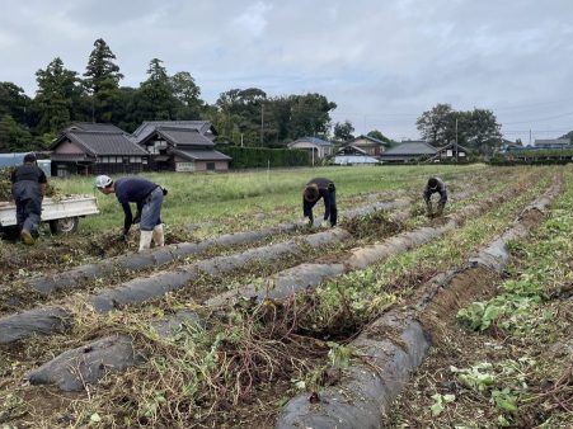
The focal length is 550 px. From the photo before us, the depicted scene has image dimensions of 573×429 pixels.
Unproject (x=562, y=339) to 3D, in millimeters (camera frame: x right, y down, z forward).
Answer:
(2210, 1004, 4493)

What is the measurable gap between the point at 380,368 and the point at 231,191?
57.3 ft

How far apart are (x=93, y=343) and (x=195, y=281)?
2.47 meters

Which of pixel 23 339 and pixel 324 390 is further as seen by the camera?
pixel 23 339

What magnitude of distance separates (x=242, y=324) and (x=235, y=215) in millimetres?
10180

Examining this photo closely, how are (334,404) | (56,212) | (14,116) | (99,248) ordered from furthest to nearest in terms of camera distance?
(14,116) > (56,212) > (99,248) > (334,404)

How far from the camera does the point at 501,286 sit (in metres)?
6.46

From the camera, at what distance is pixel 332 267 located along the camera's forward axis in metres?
7.24

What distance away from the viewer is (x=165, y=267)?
289 inches

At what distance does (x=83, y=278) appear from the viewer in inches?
268

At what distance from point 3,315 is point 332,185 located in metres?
6.28

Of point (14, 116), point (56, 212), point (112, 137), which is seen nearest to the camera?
point (56, 212)

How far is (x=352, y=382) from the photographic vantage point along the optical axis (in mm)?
3515

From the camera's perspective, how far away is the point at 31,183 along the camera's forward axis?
9297 mm

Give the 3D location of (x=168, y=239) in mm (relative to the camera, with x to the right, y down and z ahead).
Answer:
(-1966, 412, 9107)

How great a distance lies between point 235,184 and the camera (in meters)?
22.1

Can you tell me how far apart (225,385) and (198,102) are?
66806mm

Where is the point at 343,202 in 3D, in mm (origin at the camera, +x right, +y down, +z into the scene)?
(1854, -393, 17989)

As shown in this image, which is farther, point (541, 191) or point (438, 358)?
point (541, 191)

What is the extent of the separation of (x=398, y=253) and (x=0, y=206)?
22.5 ft

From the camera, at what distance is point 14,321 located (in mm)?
4975

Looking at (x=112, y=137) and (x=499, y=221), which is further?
(x=112, y=137)

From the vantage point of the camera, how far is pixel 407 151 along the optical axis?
77.2 metres
